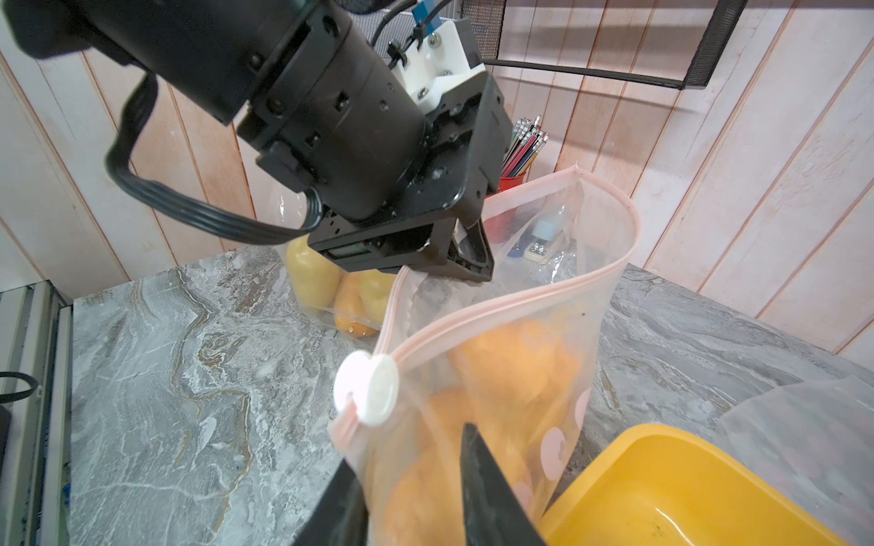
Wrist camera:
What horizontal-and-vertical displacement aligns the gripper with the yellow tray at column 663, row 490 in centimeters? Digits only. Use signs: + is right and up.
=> [18.5, -15.7]
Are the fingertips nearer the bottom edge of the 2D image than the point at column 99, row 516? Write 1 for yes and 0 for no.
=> 0
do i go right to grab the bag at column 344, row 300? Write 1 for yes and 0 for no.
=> 0
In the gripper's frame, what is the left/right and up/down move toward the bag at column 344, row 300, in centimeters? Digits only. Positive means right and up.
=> [-8.3, -8.6]
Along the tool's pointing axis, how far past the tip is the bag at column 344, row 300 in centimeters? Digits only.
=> 21.5
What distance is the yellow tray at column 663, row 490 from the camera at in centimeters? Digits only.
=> 23.3
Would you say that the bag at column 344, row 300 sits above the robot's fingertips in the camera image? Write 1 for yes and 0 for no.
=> 1
